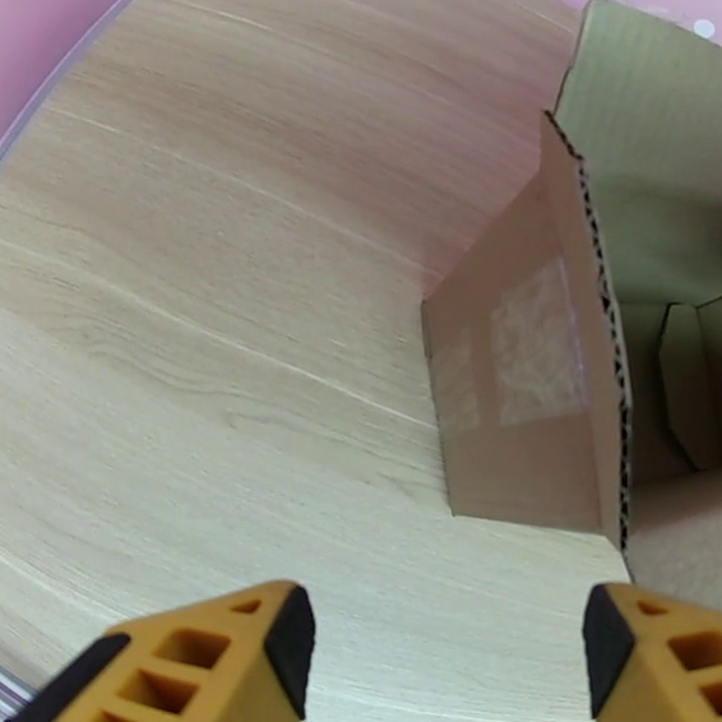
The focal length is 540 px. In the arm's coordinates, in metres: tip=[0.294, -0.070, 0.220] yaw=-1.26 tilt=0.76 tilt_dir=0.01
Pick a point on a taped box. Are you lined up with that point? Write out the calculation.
Taped box: at (679, 365)
Going straight down, the gripper lands at: (339, 514)
Offset right in the image ≈ 0.244 m
Offset up in the image ≈ 0.099 m
Image right, in the arm's axes = (cos(yaw), sin(yaw)) = (cos(-1.26), sin(-1.26)) = (0.306, -0.952)
Image up, in the arm's axes = (-sin(yaw), cos(yaw)) = (0.952, 0.306)
Move = offset right × image right + offset up × image up = 0.244 × (0.306, -0.952) + 0.099 × (0.952, 0.306) = (0.169, -0.202) m
New position = tip + move = (0.294, -0.070) + (0.169, -0.202) = (0.463, -0.272) m
Distance to move = √(0.169² + (-0.202)²) = 0.263 m
Lined up (within 0.02 m)? 0.263 ≥ 0.02, so no
